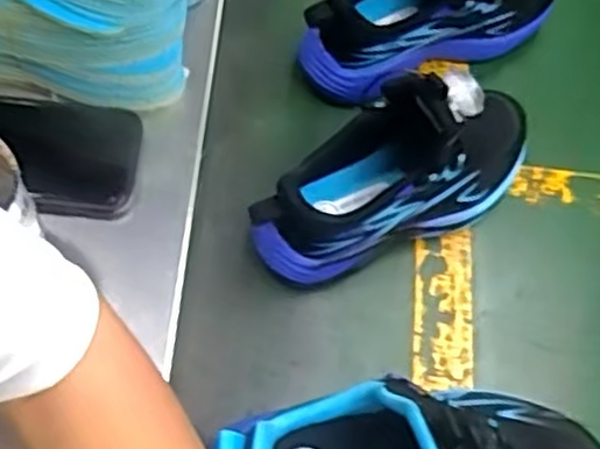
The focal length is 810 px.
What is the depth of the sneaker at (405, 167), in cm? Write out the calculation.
Edges: (287, 283), (502, 92)
True span across the view: about 18.4 cm
Apparent span = sqrt((502 - 287)^2 + (283 - 92)^2) = 288 px
Distance from the camera = focal length * true span / apparent span = 810 * 18.4 / 288 = 51.7 cm
